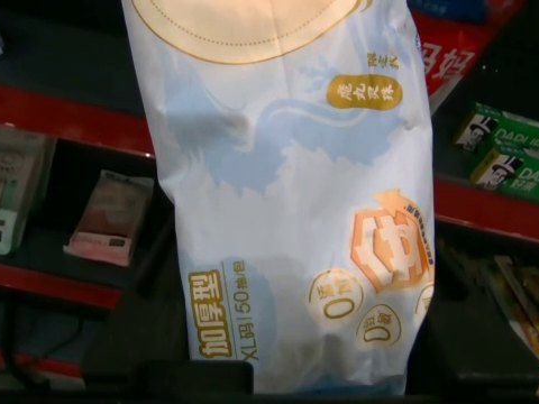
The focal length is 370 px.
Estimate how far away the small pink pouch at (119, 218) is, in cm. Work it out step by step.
Physical size ~ 11.5 cm
Edges: (86, 208), (139, 225)
Size in the image = sqrt((139 - 86)**2 + (225 - 208)**2) = 56 px
Depth = focal length * physical size / size in the image = 370 * 11.5 / 56 = 76.0 cm
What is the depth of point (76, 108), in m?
0.362
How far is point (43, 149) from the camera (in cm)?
73.4
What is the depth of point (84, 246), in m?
0.719
